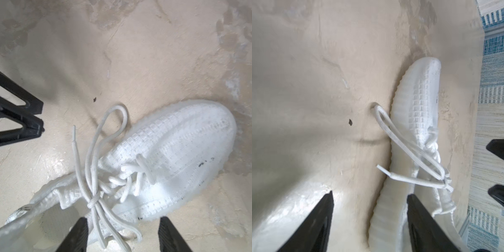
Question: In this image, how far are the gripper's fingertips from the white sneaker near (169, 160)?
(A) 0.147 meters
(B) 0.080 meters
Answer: B

